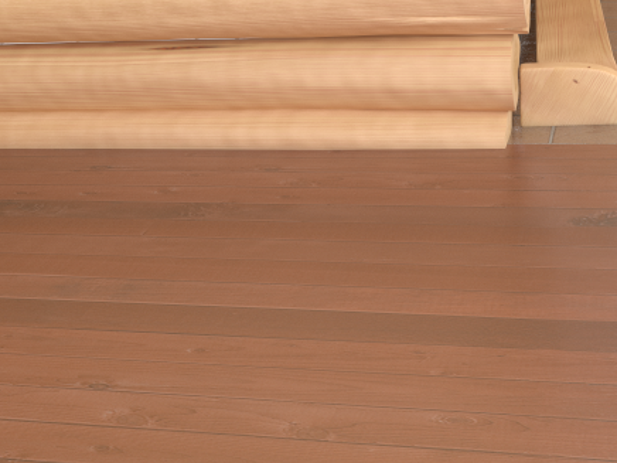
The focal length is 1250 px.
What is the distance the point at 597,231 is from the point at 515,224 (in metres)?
0.30

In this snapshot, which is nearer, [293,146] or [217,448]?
[217,448]

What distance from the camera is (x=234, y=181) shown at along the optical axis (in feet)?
17.4

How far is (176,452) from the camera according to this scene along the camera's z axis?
3.31 metres

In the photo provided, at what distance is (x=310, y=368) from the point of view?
12.1 ft

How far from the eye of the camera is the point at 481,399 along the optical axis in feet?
11.3

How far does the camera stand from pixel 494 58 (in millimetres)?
5376

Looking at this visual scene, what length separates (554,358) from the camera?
12.0 feet

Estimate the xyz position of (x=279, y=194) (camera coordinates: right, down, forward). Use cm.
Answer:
(-12, -15, 512)

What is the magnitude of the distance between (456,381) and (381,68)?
2.25 m

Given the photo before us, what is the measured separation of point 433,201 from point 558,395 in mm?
1583

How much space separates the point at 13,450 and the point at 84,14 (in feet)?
9.27

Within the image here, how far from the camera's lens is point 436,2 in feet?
17.3

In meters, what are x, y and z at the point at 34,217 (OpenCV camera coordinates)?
(-1.12, -0.06, 5.09)

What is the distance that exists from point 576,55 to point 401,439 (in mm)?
3254

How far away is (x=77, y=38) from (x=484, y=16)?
1.90 metres

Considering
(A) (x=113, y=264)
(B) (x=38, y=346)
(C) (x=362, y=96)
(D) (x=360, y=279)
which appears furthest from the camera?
(C) (x=362, y=96)

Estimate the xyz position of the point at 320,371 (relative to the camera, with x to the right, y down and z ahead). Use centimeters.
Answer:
(3, 41, 367)

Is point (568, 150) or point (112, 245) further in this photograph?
point (568, 150)

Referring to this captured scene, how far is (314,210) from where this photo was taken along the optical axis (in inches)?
194

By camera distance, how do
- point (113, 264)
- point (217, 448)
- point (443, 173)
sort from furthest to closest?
1. point (443, 173)
2. point (113, 264)
3. point (217, 448)

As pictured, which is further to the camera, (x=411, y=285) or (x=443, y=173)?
(x=443, y=173)

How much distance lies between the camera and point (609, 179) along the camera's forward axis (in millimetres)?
5001
